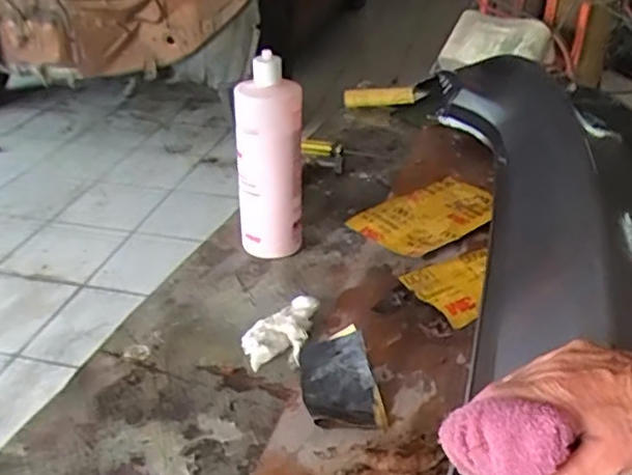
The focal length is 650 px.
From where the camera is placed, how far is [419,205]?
94.4 cm

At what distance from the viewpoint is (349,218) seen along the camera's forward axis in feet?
2.996

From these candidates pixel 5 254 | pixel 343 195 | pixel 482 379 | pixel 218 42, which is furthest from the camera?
pixel 218 42

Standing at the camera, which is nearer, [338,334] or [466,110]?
[338,334]

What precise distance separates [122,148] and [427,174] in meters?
1.786

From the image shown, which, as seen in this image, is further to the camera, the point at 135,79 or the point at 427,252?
the point at 135,79

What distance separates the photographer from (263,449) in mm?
573

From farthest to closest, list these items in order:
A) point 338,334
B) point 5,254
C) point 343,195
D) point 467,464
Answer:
point 5,254
point 343,195
point 338,334
point 467,464

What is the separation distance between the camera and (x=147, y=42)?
2.447 meters

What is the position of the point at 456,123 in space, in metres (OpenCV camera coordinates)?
(0.229, -0.185, 1.052)

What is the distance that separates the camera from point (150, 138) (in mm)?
2675

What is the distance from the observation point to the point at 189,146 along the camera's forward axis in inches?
104.35

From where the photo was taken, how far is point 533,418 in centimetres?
44.1

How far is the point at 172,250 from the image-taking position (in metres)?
2.003

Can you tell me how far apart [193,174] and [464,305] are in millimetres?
1792

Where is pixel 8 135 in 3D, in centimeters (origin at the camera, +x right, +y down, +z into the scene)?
(-120.9, -40.2, 254.2)

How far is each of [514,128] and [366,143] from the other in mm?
256

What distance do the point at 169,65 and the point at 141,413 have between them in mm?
2020

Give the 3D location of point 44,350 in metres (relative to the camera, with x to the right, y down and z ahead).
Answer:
(-0.648, 0.268, 1.540)

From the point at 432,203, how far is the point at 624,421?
0.533 meters

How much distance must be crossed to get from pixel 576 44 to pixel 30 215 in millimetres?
2034

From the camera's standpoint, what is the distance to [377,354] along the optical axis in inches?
26.31

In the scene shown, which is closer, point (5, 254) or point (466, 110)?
point (466, 110)
